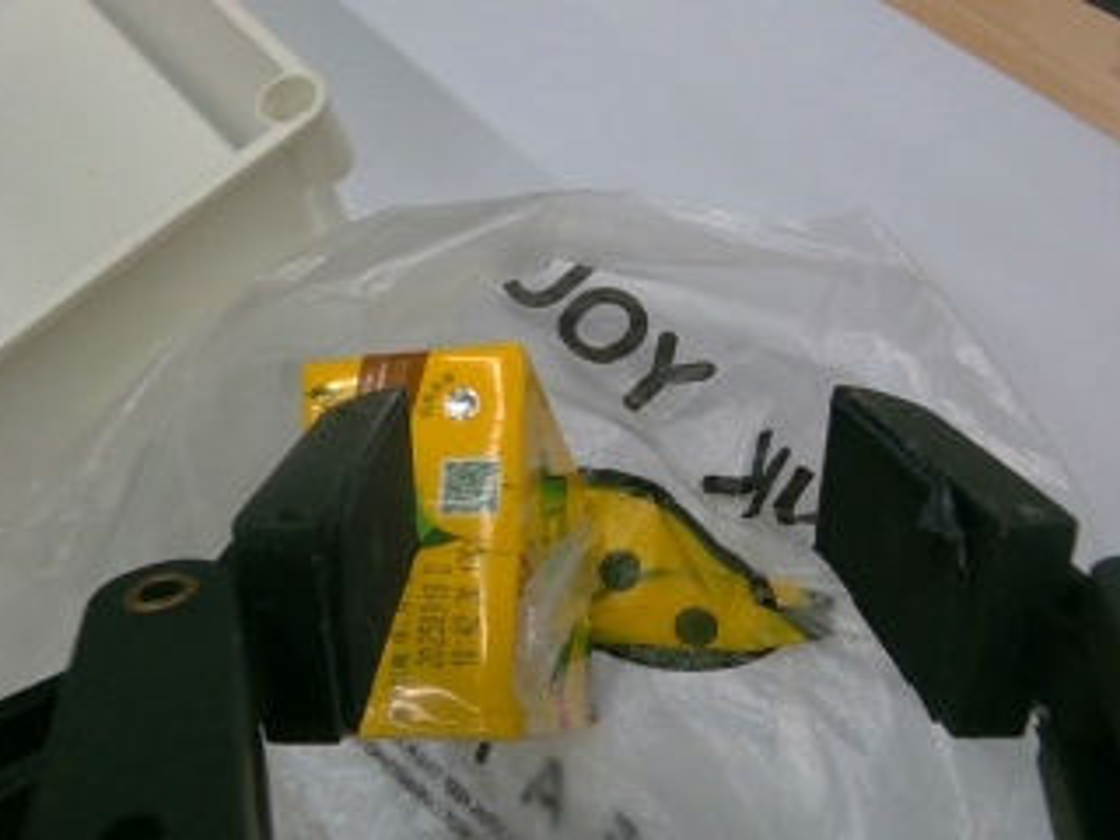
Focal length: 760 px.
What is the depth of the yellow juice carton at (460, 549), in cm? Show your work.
Physical size ~ 6.3 cm
Opposite edges: (427, 353), (492, 736)
Size in pixels = sqrt((492 - 427)**2 + (736 - 353)**2) = 388 px
Distance from the camera = focal length * physical size / size in pixels = 760 * 6.3 / 388 = 12.3 cm
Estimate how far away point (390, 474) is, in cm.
8.8
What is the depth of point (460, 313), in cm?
24.9
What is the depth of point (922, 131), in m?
0.27
